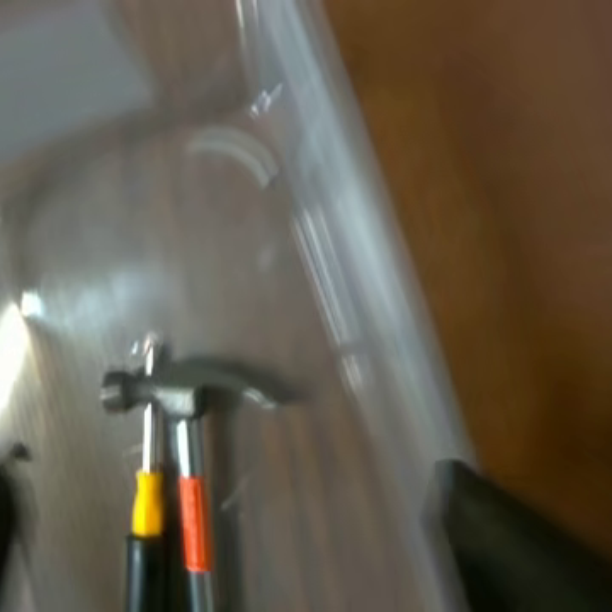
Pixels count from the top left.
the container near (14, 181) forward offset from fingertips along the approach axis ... 6.4 in.
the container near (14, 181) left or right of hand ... Left.
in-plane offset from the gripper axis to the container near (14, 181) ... Left: 3.6 in, then up: 0.8 in.
